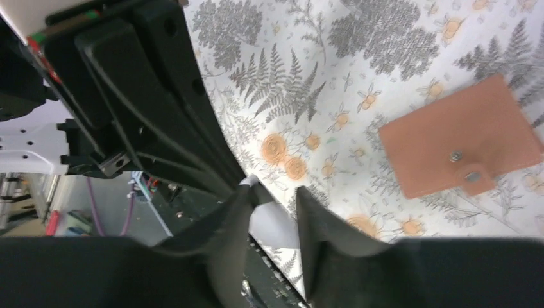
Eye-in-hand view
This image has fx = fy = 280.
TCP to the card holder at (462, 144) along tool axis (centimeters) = 7.6
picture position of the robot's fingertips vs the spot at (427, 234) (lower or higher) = higher
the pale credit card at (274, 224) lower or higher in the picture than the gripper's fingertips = lower
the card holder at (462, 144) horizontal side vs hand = right
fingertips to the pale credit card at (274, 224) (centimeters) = 3.5
